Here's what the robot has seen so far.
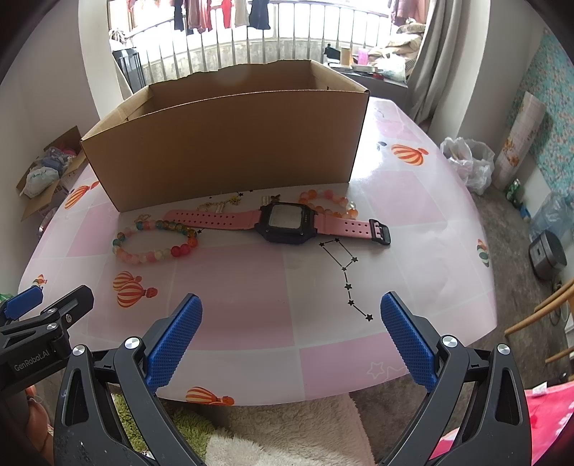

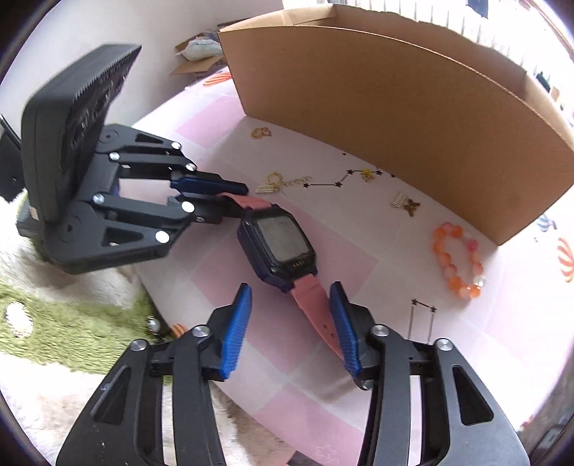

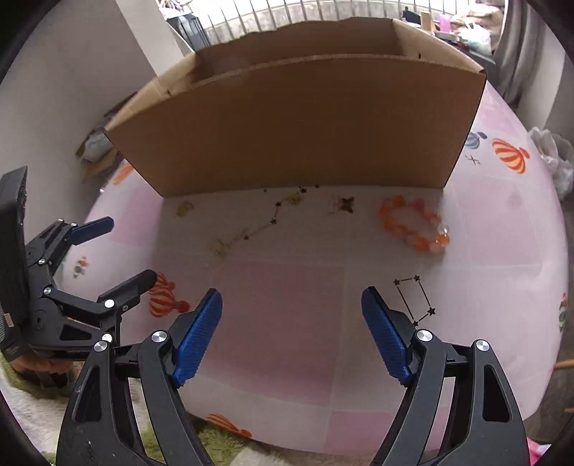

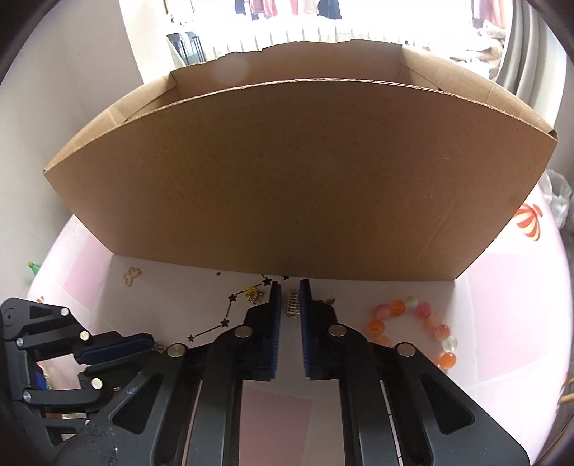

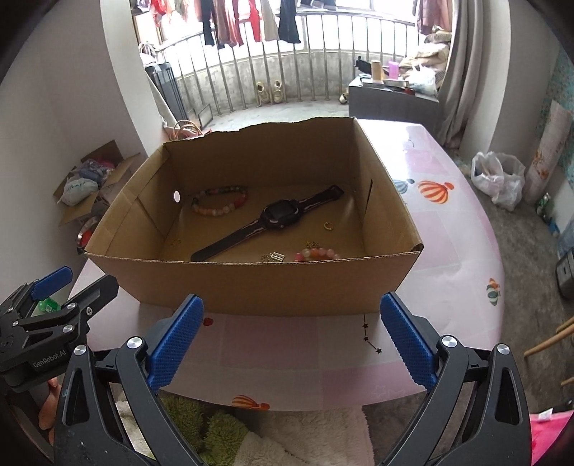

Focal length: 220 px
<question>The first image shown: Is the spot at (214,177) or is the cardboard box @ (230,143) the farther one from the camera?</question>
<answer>The spot at (214,177)</answer>
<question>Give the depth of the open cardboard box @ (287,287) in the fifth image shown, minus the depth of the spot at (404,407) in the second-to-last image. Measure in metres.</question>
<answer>0.117 m</answer>
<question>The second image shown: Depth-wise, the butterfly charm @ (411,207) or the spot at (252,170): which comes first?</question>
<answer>The butterfly charm @ (411,207)</answer>
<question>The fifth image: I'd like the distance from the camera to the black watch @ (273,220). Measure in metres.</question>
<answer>0.291 m</answer>
